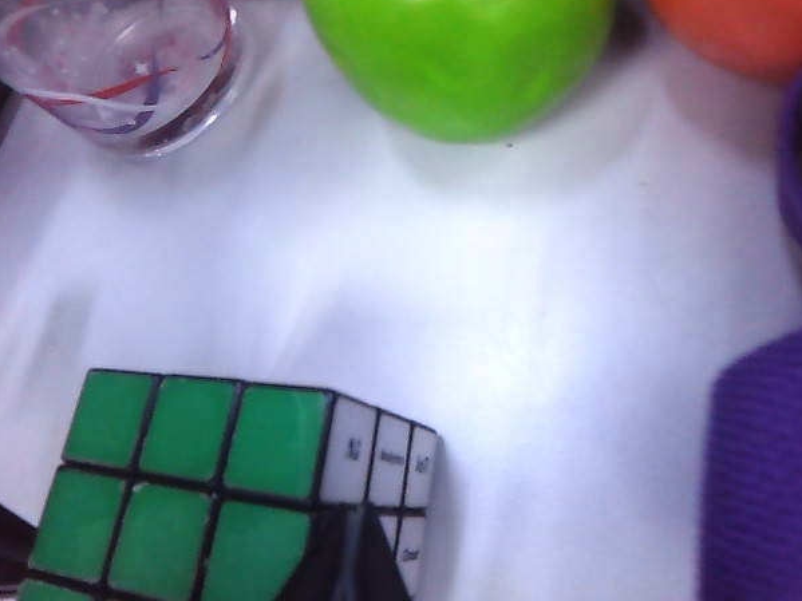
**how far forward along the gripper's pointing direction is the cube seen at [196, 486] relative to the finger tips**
0.7 cm

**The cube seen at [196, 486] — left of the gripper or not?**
Yes

